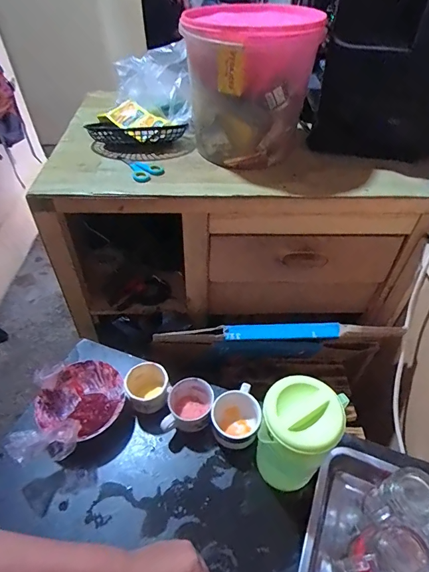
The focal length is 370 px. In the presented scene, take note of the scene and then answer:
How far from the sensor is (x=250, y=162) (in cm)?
76.6

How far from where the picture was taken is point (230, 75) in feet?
2.140

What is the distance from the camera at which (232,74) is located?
0.651m

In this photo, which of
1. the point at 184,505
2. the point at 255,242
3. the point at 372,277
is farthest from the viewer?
the point at 372,277

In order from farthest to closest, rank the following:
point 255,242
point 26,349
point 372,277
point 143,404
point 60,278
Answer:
point 26,349 > point 60,278 > point 372,277 > point 255,242 > point 143,404

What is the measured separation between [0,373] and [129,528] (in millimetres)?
1514

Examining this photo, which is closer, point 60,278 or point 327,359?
point 327,359

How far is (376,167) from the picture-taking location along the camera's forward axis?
78.1 centimetres

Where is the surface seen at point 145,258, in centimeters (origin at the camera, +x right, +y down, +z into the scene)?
(-19.2, -7.8, 104.6)

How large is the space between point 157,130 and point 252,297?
1.426ft

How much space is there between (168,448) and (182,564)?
0.772 ft

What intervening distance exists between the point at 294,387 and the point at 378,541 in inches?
8.78

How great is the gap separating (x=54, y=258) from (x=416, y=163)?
0.893 metres

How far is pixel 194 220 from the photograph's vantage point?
2.458 ft

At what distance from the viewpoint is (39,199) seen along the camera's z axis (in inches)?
28.71

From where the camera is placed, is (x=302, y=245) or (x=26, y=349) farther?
(x=26, y=349)

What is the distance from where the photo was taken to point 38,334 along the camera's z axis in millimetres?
1871

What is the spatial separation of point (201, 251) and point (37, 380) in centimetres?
40.8

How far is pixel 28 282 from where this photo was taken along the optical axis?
2.186m

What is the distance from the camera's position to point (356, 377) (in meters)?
1.060

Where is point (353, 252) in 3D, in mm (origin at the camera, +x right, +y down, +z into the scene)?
(300, -73, 804)

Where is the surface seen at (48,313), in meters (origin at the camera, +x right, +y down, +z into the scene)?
(-0.842, 0.138, 1.900)

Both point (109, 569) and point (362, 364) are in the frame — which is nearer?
point (109, 569)
